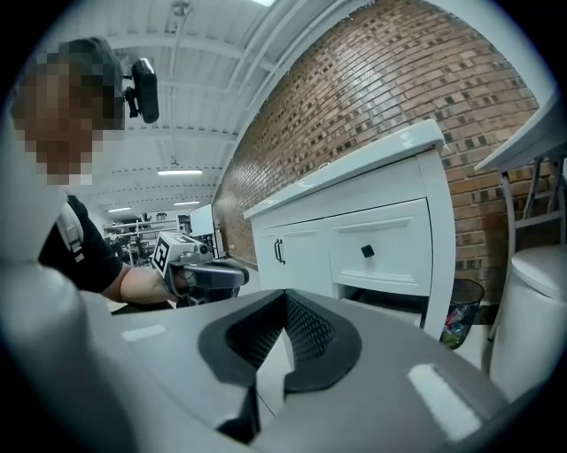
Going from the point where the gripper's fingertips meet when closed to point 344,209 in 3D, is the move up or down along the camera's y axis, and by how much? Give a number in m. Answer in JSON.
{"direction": "up", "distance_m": 0.097}

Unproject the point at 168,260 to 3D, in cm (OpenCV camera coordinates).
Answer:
(-20.0, 6.2, 18.4)

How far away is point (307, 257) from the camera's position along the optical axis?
20.02 inches

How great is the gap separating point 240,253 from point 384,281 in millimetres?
2877

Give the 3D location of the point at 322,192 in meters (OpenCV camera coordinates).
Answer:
(0.119, -0.104, 0.417)

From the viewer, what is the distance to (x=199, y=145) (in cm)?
230.3

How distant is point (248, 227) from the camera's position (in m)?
2.19

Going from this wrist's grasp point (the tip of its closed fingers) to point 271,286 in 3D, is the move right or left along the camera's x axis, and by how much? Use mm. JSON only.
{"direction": "left", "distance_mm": 79}

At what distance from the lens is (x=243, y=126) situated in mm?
2003

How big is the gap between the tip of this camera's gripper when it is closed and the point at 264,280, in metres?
0.85

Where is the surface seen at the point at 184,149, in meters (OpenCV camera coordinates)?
(-2.172, -1.618, 2.272)

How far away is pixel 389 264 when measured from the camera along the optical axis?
264 mm

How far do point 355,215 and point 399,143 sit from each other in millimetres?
196

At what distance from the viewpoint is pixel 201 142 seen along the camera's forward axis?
7.370 feet

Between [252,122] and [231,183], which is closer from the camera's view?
[252,122]

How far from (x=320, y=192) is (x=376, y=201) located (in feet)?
0.59

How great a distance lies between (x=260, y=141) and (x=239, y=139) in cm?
92.3

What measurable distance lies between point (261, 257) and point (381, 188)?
2.537ft

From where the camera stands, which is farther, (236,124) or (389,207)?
(236,124)

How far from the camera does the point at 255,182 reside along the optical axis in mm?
1800

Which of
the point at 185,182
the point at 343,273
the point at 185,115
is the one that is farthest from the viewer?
the point at 185,182

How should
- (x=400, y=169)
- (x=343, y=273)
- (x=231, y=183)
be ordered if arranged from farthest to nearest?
(x=231, y=183) > (x=343, y=273) > (x=400, y=169)

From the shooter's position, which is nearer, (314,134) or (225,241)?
(314,134)

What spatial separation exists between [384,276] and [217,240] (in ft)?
13.19

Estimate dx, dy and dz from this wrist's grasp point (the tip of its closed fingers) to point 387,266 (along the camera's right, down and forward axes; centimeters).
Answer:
(25.3, 4.9, 16.1)

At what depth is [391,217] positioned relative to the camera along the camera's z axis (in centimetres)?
25.3

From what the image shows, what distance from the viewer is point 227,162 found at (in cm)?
293.0
